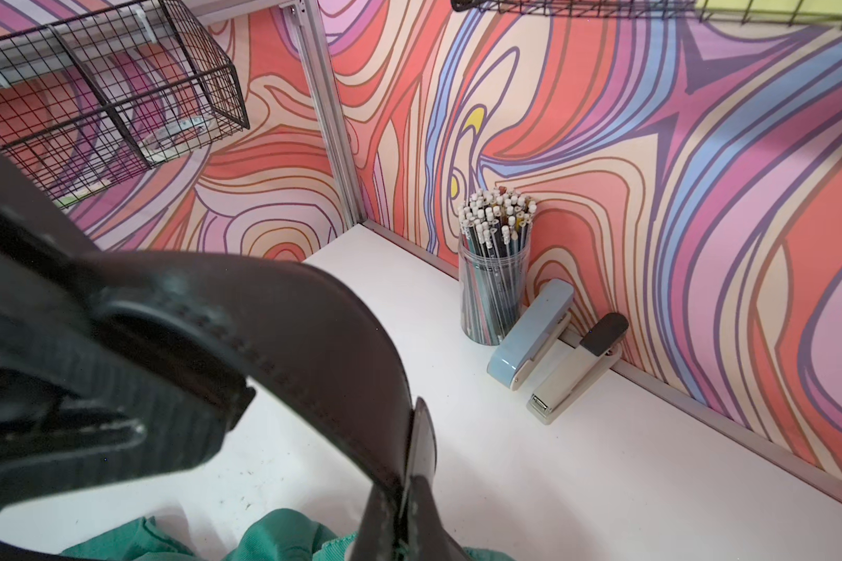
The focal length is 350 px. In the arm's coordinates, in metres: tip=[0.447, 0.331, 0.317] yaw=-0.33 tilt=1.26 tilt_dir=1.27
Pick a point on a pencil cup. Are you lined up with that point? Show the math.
Pencil cup: at (493, 277)
Where the gripper would land, going straight down: (411, 496)
Gap right in the image ~ 0.081 m
Gap up in the image ~ 0.285 m
Image right, in the arm's axes = (cos(yaw), sin(yaw)) = (cos(-0.33), sin(-0.33)) = (0.946, -0.324)
Image up, in the arm's axes = (-sin(yaw), cos(yaw)) = (0.324, 0.946)
Move = gap right * image right + gap up * image up = 0.081 * (0.946, -0.324) + 0.285 * (0.324, 0.946) = (0.169, 0.243) m
Target = tip + move = (0.447, 0.331) + (0.169, 0.243) = (0.616, 0.574) m
Distance to move = sqrt(0.169**2 + 0.243**2) = 0.296 m
Lined up (within 0.02 m)? 0.296 >= 0.02, so no
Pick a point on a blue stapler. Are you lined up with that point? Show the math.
Blue stapler: at (525, 346)
Where the gripper would land, going straight down: (411, 496)
Gap right in the image ~ 0.116 m
Gap up in the image ~ 0.238 m
Image right, in the arm's axes = (cos(yaw), sin(yaw)) = (cos(-0.33), sin(-0.33)) = (0.946, -0.324)
Image up, in the arm's axes = (-sin(yaw), cos(yaw)) = (0.324, 0.946)
Move = gap right * image right + gap up * image up = 0.116 * (0.946, -0.324) + 0.238 * (0.324, 0.946) = (0.187, 0.188) m
Target = tip + move = (0.447, 0.331) + (0.187, 0.188) = (0.634, 0.519) m
Distance to move = sqrt(0.187**2 + 0.188**2) = 0.265 m
Lined up (within 0.02 m)? 0.265 >= 0.02, so no
